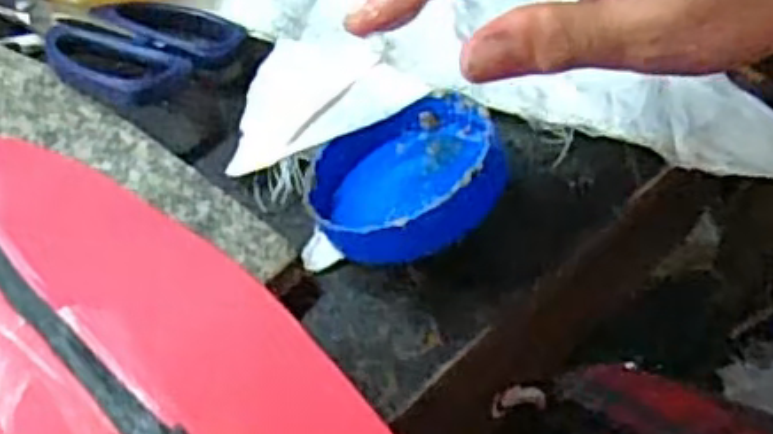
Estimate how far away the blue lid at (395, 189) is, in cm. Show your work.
Endpoints: (316, 233), (504, 144)
True span ≈ 7.8 cm
Apparent span = √((504 - 316)² + (233 - 144)²) = 208 px
Focal length ≈ 1020 px
Depth = focal length × true span / apparent span = 1020 × 7.8 / 208 = 38.2 cm
